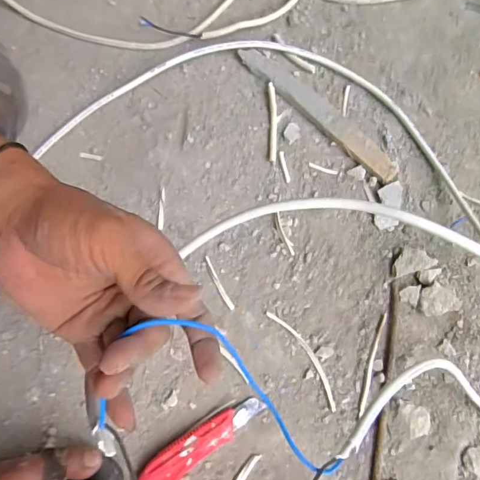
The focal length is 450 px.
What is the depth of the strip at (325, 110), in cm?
58.7
